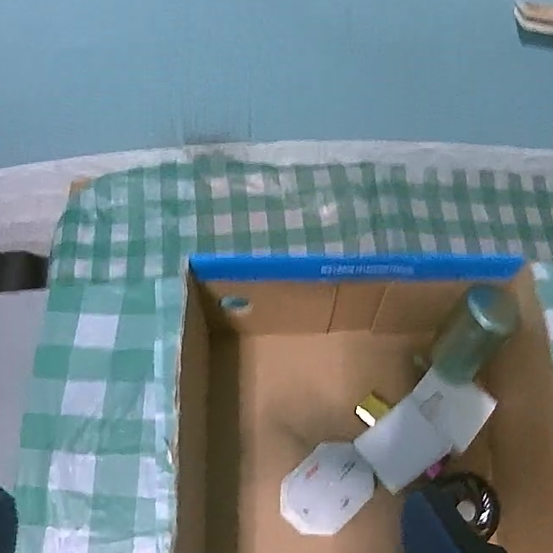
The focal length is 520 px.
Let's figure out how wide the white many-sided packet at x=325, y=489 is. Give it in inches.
2.6 in
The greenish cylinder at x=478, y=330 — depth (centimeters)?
29.6 cm
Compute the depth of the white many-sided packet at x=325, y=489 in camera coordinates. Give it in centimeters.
33.1 cm
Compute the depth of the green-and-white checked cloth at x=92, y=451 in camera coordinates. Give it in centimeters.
38.1 cm
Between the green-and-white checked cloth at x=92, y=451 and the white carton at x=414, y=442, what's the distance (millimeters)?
232 mm
